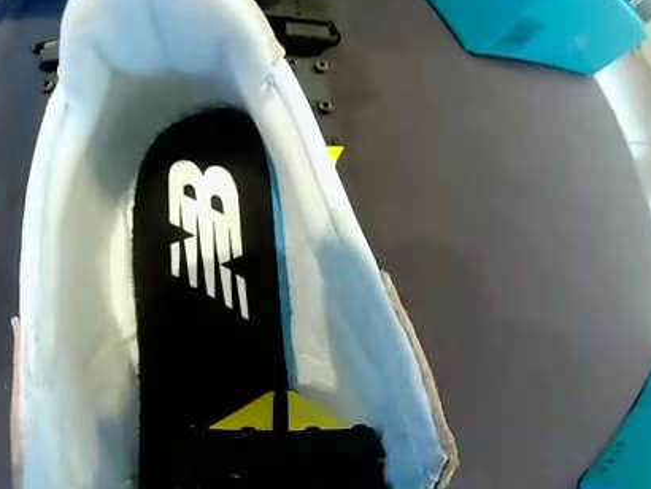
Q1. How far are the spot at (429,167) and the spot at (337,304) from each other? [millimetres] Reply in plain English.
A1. 137 mm or so.

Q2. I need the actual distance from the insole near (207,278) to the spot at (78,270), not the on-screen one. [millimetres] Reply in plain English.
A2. Approximately 45 mm.

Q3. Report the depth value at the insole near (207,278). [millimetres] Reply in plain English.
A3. It's 110 mm away.

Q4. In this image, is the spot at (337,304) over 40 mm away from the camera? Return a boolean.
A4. true

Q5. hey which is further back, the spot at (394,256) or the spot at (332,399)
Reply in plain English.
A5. Farther: the spot at (394,256)

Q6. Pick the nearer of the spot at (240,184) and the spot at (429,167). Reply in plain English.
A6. The spot at (240,184) is closest.

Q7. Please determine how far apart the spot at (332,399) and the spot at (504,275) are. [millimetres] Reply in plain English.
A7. 152 mm or so.

